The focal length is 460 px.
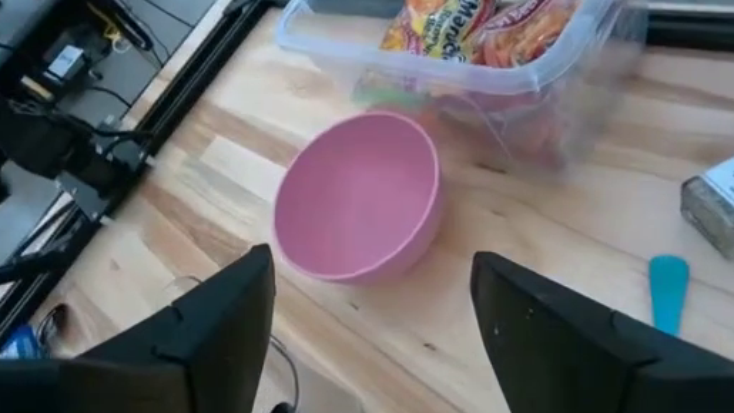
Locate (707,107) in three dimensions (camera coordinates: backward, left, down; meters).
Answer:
(-0.346, -0.243, -0.071)

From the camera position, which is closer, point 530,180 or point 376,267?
point 376,267

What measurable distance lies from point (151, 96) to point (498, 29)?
0.643m

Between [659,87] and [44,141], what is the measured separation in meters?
0.667

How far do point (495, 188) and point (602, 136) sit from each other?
0.089 m

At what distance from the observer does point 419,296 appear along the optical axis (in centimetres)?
37.9

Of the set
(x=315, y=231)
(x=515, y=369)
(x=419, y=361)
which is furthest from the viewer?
(x=315, y=231)

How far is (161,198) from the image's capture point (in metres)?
0.616

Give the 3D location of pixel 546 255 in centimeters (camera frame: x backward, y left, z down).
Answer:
(-34.9, -13.0, 3.5)

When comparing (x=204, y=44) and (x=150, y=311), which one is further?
(x=204, y=44)

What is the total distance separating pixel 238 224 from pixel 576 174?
0.344 metres

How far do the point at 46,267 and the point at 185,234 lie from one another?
0.252 metres

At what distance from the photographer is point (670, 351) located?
0.066 meters

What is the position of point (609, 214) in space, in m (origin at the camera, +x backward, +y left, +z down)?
(-0.343, -0.172, 0.005)

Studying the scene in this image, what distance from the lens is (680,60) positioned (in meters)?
0.372

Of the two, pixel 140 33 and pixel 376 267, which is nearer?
pixel 376 267

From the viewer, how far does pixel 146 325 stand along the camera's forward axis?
0.066 metres

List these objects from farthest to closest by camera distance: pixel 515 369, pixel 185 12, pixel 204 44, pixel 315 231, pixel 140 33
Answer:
pixel 185 12
pixel 140 33
pixel 204 44
pixel 315 231
pixel 515 369

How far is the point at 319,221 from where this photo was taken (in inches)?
16.38

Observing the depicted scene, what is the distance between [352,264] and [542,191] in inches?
6.41

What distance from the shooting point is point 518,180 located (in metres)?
0.388

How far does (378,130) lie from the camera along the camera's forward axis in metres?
0.404

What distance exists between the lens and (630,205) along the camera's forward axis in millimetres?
339
